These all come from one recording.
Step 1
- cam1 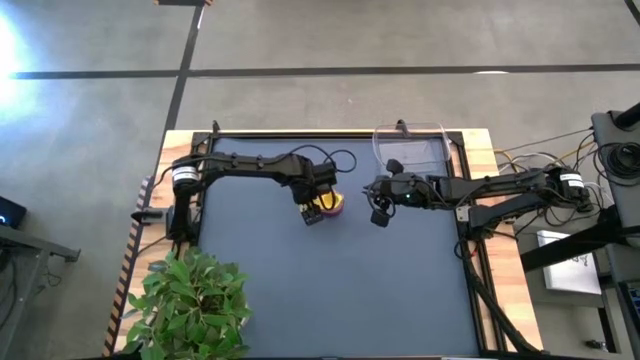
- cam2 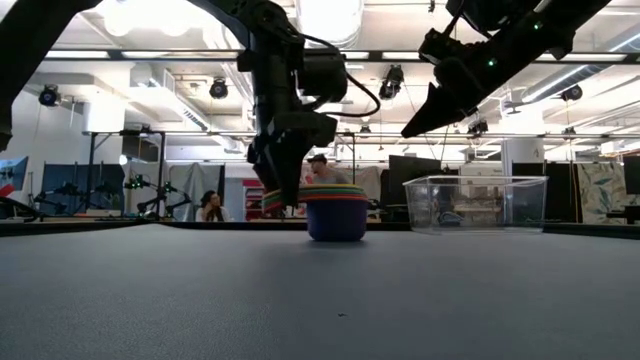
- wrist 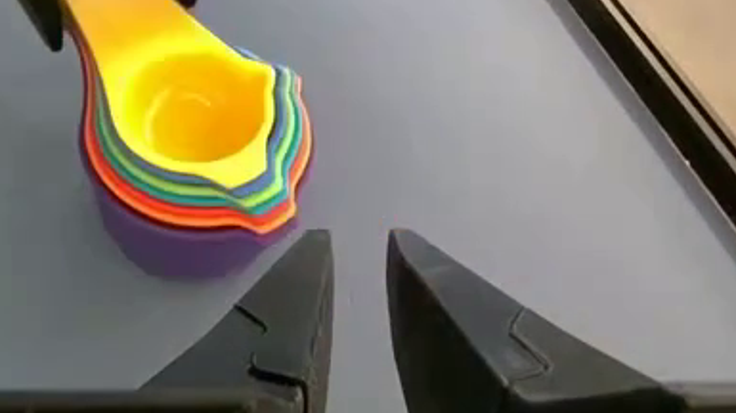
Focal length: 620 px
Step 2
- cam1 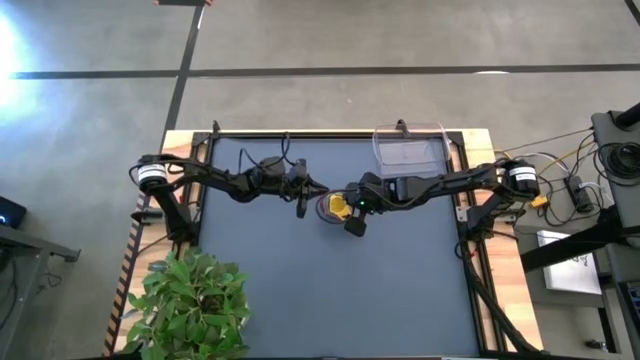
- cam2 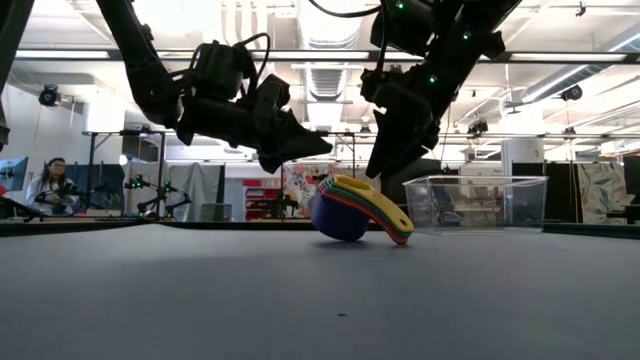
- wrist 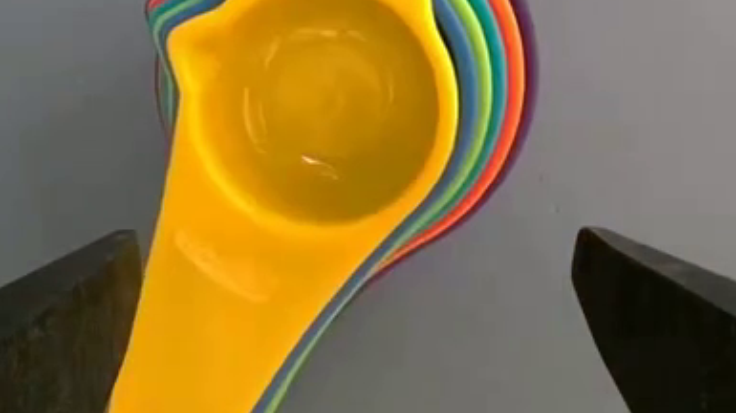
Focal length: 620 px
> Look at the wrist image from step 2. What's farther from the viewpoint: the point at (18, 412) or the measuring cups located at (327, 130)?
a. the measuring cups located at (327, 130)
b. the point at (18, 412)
a
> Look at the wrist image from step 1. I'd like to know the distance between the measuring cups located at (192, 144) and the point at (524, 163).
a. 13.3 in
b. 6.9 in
b
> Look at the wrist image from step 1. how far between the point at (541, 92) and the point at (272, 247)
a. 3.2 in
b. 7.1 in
b
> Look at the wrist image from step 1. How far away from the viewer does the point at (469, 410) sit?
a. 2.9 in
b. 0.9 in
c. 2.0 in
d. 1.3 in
a
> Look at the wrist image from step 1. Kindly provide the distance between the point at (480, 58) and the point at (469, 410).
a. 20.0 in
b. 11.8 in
b
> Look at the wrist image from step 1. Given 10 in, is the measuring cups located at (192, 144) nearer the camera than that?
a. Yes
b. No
a
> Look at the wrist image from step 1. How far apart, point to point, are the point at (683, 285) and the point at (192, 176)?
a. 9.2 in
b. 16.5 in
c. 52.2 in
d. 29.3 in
a
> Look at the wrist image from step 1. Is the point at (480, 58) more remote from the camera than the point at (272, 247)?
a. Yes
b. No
a
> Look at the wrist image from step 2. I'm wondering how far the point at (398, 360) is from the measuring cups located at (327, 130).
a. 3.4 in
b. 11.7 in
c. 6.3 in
a
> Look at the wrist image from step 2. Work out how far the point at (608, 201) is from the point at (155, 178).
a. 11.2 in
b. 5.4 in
b
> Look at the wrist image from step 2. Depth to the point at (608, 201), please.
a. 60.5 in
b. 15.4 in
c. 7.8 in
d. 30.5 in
c
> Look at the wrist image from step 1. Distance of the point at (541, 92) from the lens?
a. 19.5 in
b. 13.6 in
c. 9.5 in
b
